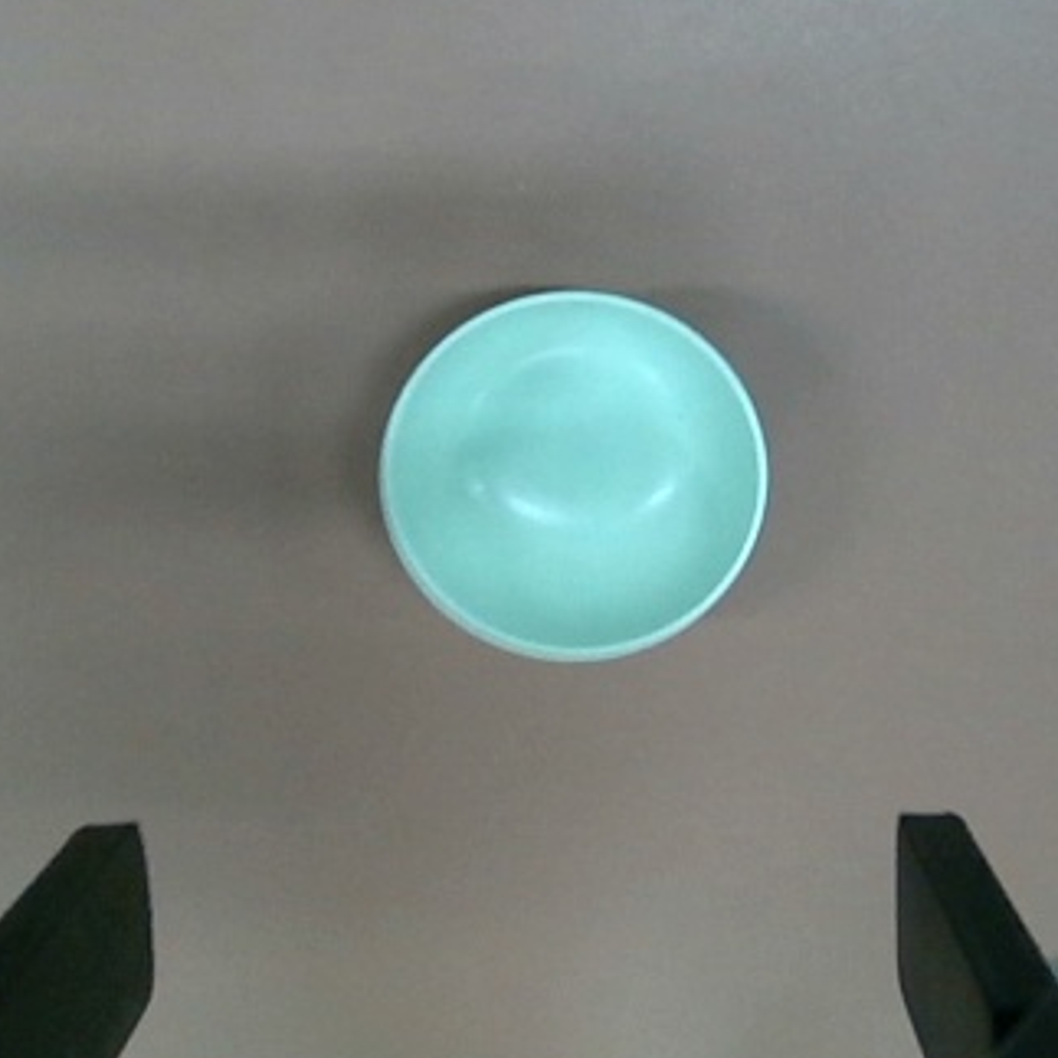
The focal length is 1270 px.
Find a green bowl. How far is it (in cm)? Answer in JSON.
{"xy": [574, 453], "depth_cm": 48.0}
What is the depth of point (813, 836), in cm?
52.5
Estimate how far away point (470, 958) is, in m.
0.54
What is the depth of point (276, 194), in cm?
46.2
